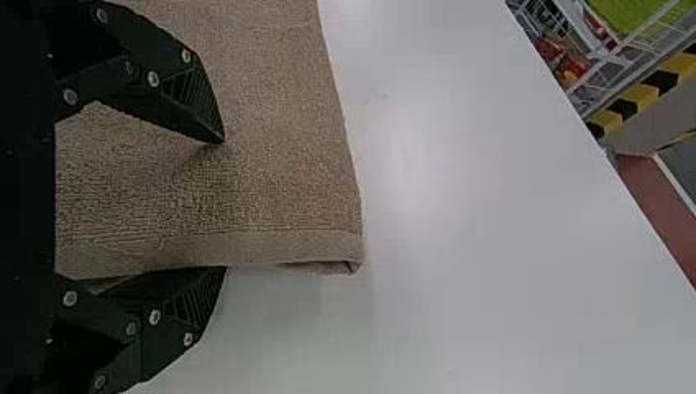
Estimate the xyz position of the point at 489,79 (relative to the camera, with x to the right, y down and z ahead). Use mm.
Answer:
(155, -132, 403)

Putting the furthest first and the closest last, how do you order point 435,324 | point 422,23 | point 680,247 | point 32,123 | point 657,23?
point 680,247, point 657,23, point 422,23, point 435,324, point 32,123

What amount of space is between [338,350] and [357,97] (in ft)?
0.652

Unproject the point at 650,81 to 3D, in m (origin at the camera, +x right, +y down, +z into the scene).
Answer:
(1.466, -0.564, 1.741)

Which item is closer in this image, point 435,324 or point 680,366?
point 435,324

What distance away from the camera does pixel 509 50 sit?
1.529 feet

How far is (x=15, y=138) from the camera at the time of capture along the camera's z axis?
0.094 meters

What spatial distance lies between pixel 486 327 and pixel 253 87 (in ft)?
0.701

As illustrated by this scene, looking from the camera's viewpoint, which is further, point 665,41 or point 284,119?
point 665,41

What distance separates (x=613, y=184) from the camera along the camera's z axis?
38.4 cm

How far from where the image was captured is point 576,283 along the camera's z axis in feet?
0.926

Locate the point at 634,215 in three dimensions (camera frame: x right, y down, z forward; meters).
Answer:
(0.293, 0.021, 0.368)

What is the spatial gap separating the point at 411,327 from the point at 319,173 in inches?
4.13

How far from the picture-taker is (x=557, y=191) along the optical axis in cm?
33.8

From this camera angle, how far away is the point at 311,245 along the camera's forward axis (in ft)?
0.574

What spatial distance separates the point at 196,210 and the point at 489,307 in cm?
19.2

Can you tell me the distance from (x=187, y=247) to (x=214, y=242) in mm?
11

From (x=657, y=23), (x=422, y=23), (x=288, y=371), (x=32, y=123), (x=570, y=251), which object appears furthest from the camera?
(x=657, y=23)

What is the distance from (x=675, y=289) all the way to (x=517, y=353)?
216mm

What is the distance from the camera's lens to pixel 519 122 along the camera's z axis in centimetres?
37.9

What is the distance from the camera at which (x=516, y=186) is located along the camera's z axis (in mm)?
318

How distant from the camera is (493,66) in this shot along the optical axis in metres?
0.423

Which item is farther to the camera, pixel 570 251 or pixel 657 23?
pixel 657 23
